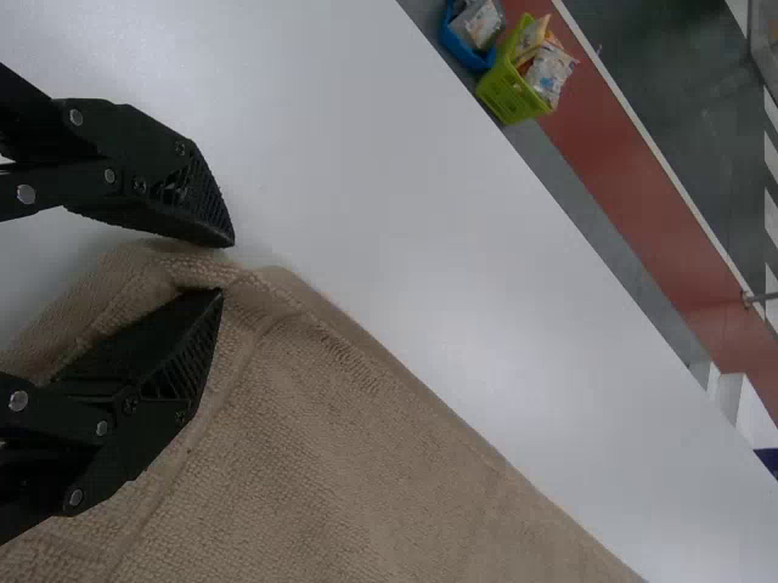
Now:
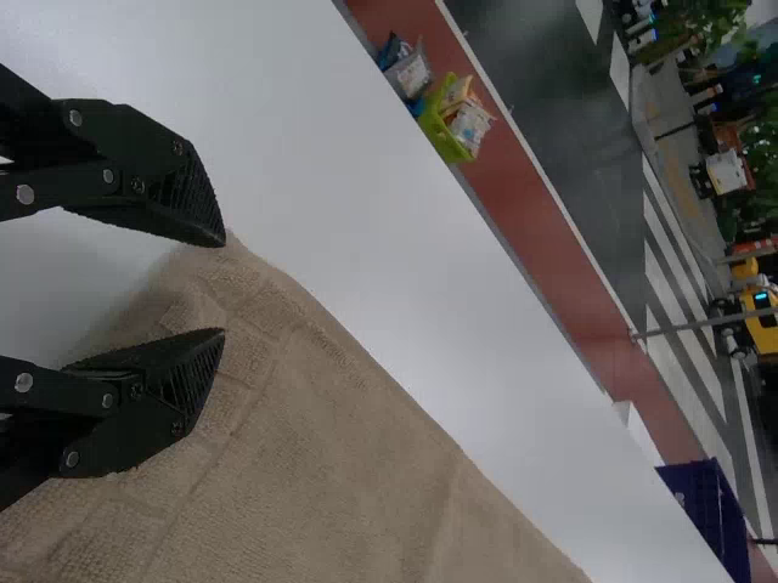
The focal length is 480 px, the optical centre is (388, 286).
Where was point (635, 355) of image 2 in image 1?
[749, 321]
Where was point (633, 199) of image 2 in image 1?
[751, 142]
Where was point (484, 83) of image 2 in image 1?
[565, 21]
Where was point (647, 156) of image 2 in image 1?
[770, 89]
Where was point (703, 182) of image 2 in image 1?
out of view
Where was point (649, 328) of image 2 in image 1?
[769, 290]
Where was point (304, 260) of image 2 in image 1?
[274, 251]
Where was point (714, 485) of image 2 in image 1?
out of view
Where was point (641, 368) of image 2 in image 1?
[757, 335]
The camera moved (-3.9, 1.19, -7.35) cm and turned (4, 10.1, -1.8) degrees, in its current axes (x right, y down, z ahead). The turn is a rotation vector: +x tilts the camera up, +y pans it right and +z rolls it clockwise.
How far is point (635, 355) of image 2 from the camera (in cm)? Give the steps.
Same point in image 1: (749, 321)
Lens distortion: small
With the camera's turn undone = (749, 321) rotated by (-4, -10.1, 1.8) degrees = (631, 359)
Disparity in x = 631 - 635 = -4 px, too small to triangulate
Depth ≈ 338.4 cm
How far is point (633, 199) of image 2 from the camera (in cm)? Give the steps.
Same point in image 1: (751, 142)
Lens distortion: small
With the camera's turn undone = (751, 142) rotated by (-4, -10.1, 1.8) degrees = (631, 200)
Disparity in x = 631 - 633 = -2 px, too small to triangulate
Depth ≈ 471.7 cm
